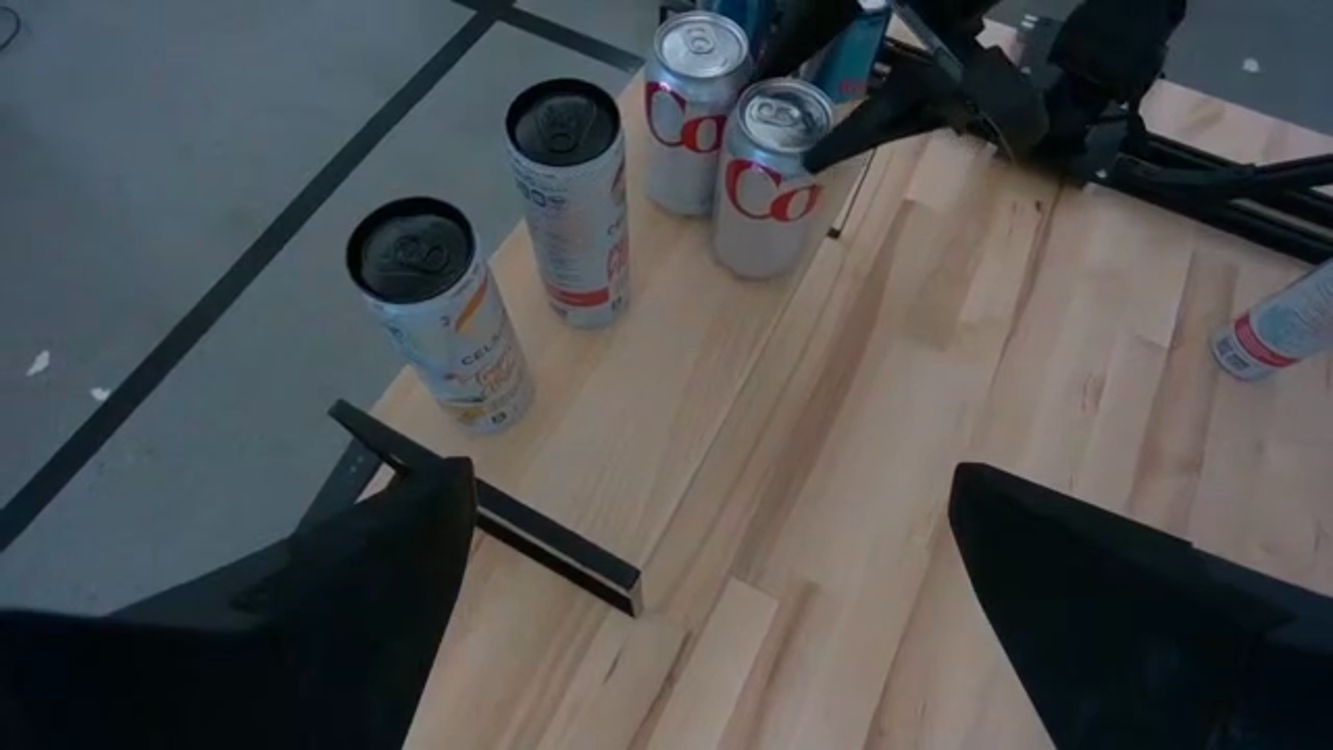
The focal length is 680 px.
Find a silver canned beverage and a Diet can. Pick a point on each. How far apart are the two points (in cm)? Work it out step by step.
Silver canned beverage: at (700, 69), depth ≈ 37.7 cm
Diet can: at (780, 123), depth ≈ 37.1 cm
Gap in the image plane ≈ 5.5 cm
Depth gap = 37.7 − 37.1 = 0.6 cm
Straight-line distance = √(gap in the image plane² + depth gap²) = √(5.5² + 0.6²) = 5.5 cm
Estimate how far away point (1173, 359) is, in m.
0.616
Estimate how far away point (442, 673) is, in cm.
49.2
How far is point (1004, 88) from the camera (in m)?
0.288
